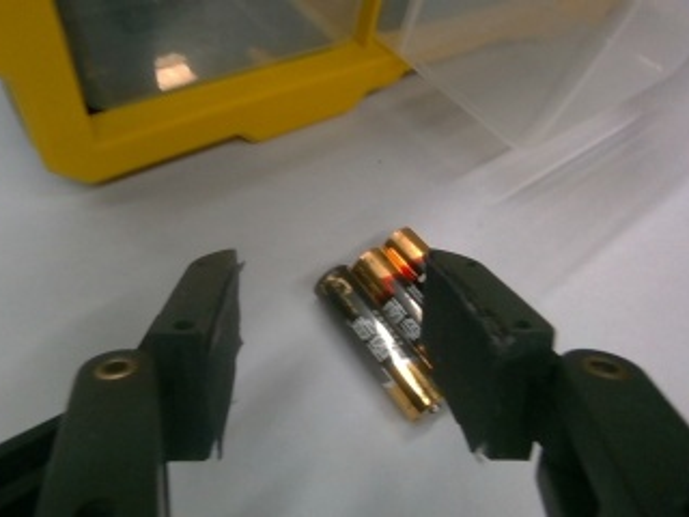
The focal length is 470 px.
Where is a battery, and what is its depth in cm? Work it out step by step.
Location: (412, 390)
Edge pixels: (327, 274), (426, 410)
Apparent size = √((426 − 327)² + (410 − 274)²) = 168 px
True size ≈ 4.9 cm
Depth = focal length × true size ÷ apparent size = 470 × 4.9 ÷ 168 = 13.7 cm
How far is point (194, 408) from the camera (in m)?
0.074
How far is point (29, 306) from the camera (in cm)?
14.1
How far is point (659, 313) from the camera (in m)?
0.165
